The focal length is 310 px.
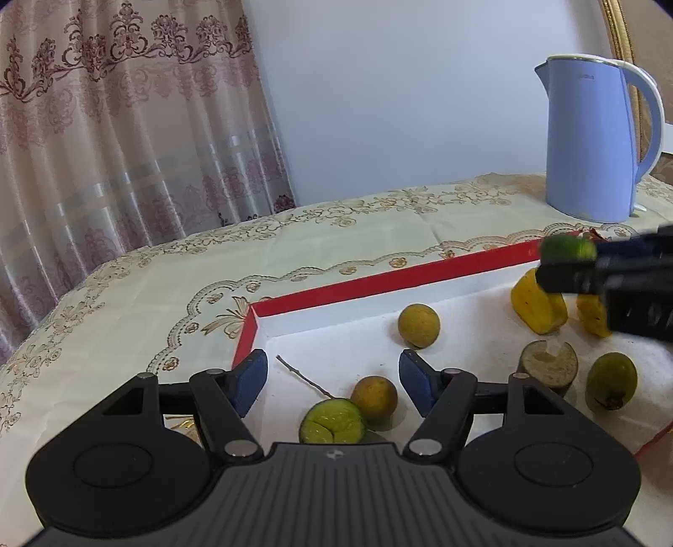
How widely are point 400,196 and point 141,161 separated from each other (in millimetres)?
728

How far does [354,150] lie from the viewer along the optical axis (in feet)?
3.54

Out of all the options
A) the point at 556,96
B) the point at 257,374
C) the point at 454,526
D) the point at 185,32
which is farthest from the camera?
the point at 185,32

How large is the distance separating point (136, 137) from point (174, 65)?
0.28 m

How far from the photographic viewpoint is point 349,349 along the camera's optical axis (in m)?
0.22

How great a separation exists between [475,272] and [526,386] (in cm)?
16.8

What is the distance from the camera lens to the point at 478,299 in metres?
0.23

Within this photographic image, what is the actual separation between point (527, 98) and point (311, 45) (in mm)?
764

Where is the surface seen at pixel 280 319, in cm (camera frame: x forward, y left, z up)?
(24.5, 4.3, -3.1)

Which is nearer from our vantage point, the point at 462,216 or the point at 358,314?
the point at 358,314

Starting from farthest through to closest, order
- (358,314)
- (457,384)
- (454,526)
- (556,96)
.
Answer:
(556,96), (358,314), (457,384), (454,526)

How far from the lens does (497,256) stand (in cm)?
23.3

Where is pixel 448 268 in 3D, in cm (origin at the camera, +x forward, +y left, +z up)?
(23.6, -8.9, 0.9)

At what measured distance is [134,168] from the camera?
0.74 metres

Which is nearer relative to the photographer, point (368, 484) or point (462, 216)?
point (368, 484)

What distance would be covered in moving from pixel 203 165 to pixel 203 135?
0.11 metres

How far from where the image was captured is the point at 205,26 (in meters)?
0.78

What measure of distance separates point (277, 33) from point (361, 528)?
1.31 m

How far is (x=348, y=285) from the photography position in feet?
0.79

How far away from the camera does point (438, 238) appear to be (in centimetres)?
34.7

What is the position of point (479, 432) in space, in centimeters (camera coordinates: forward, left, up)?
(13.6, -7.5, -7.9)

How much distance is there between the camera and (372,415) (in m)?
0.15

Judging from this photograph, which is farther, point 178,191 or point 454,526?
point 178,191
